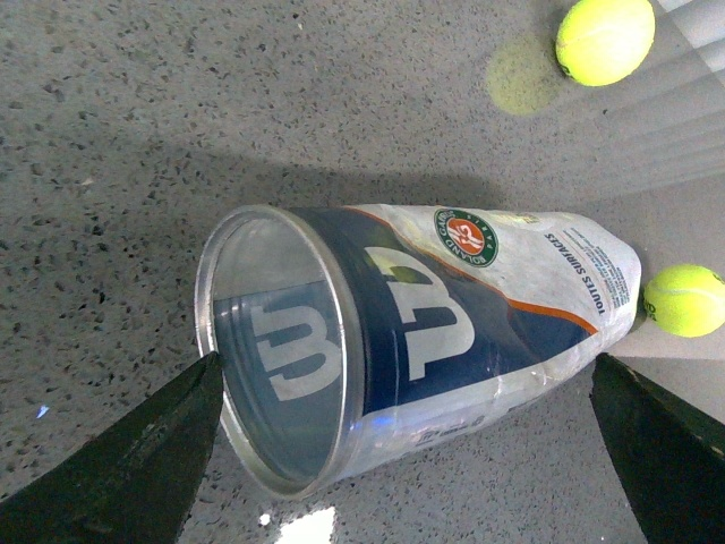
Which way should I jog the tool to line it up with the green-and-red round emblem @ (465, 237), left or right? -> Right!
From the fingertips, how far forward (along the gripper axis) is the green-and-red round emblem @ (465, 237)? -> About 7.9 cm along the axis.
